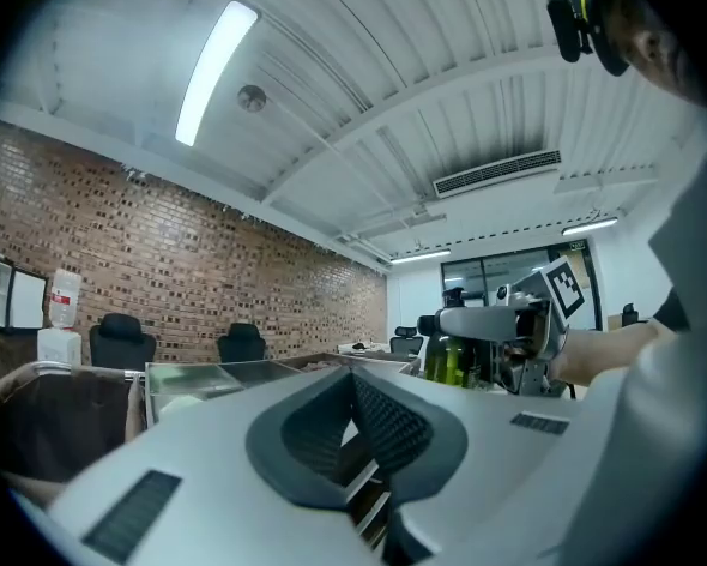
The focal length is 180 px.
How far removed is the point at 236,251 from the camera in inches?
110.72

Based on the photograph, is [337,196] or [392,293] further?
[392,293]

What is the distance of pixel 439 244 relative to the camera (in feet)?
17.049

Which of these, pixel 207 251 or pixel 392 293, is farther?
pixel 392 293

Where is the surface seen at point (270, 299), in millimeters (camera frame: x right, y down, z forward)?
(-1559, 315, 3241)

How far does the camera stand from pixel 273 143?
2237 mm

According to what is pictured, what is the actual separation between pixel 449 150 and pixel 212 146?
392.1 centimetres

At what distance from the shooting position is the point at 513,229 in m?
4.066

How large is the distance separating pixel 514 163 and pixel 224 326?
17.161ft

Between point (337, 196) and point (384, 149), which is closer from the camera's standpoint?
point (384, 149)

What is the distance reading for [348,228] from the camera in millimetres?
4529

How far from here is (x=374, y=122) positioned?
5.745 ft

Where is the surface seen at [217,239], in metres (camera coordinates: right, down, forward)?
(-2.255, -0.694, 2.554)

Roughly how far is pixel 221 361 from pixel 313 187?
3.443 metres

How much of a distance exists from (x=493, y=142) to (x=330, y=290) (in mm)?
4492

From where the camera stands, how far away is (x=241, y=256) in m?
2.870

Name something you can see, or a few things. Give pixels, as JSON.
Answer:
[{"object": "bottle", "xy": [449, 360]}]

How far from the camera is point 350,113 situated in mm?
1835
